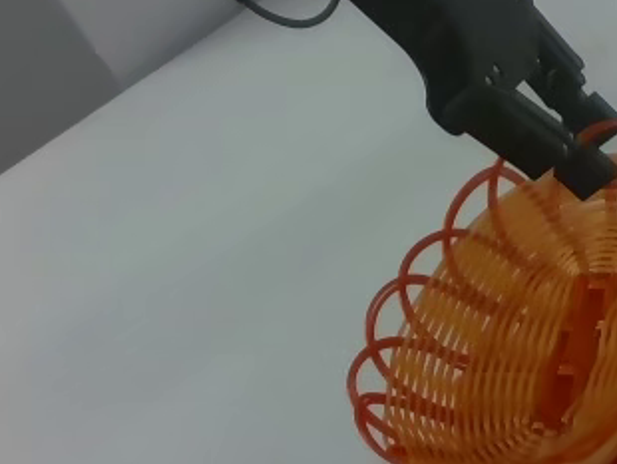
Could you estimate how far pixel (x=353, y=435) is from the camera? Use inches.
18.9 inches

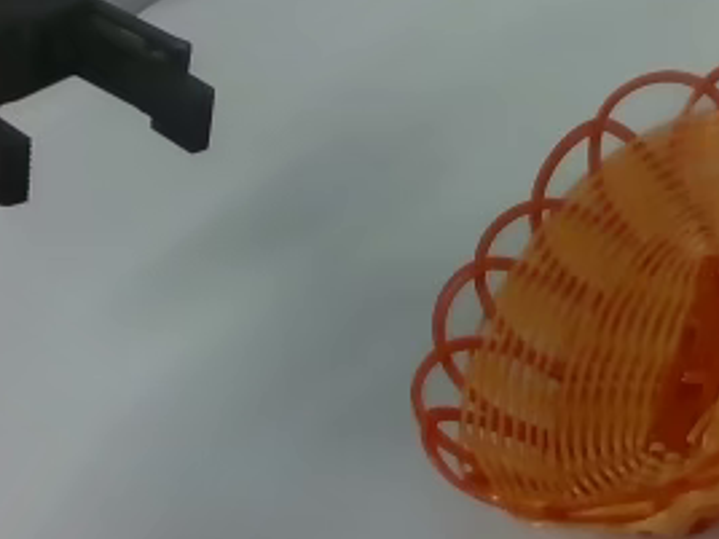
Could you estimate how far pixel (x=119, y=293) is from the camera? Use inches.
26.5 inches

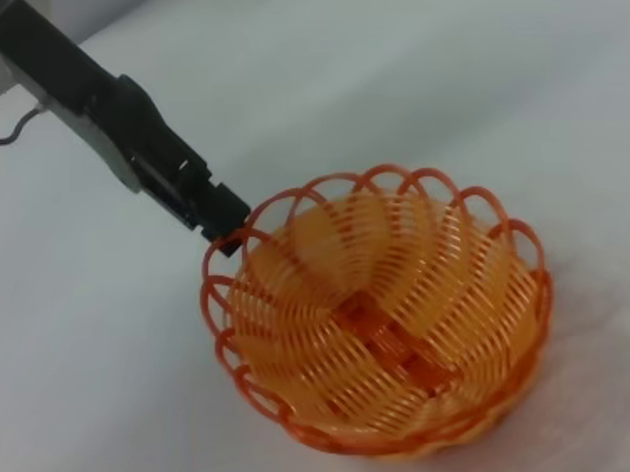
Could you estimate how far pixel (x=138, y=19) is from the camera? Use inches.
32.8 inches

